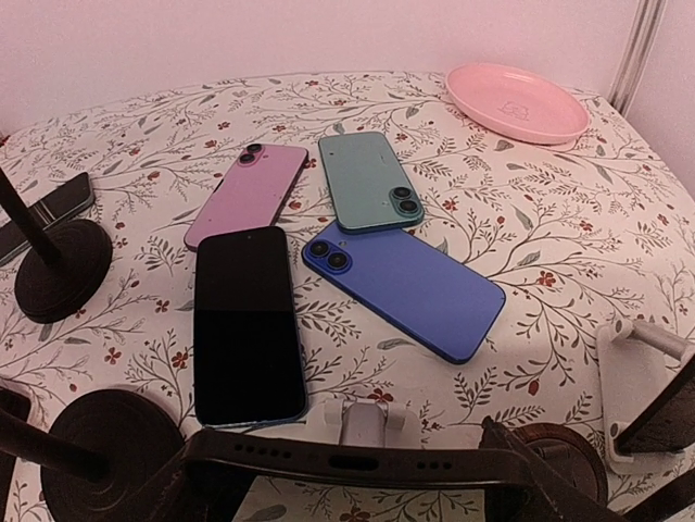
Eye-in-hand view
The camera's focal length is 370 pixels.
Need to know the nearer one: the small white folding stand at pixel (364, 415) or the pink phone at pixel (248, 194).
The small white folding stand.
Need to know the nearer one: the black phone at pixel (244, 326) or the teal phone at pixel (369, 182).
The black phone.
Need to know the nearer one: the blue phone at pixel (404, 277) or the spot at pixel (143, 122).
The blue phone at pixel (404, 277).
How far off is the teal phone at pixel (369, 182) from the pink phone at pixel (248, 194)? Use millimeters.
Approx. 108 millimeters.
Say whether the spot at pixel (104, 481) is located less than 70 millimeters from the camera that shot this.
Nope.
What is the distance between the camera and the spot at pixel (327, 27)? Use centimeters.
Approx. 45.0 centimeters.
